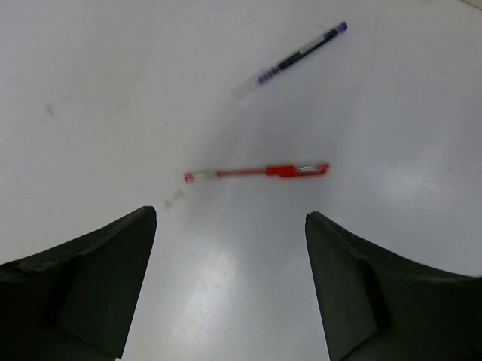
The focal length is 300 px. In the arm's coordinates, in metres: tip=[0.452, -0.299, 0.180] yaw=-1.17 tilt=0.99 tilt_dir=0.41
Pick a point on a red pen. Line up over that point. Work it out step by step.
Red pen: at (283, 171)
Spot straight below the gripper: (239, 215)
Offset right in the image ≈ 0.046 m
Offset up in the image ≈ 0.045 m
Image right, in the arm's axes = (cos(yaw), sin(yaw)) = (cos(-1.17), sin(-1.17)) = (0.390, -0.921)
Image up, in the arm's axes = (-sin(yaw), cos(yaw)) = (0.921, 0.390)
Move = offset right · image right + offset up · image up = 0.046 · (0.390, -0.921) + 0.045 · (0.921, 0.390) = (0.059, -0.025) m
New position = tip + move = (0.452, -0.299) + (0.059, -0.025) = (0.511, -0.324) m
Distance to move = √(0.059² + (-0.025)²) = 0.064 m
Lined up to begin with (within 0.02 m)? 0.064 ≥ 0.02, so no
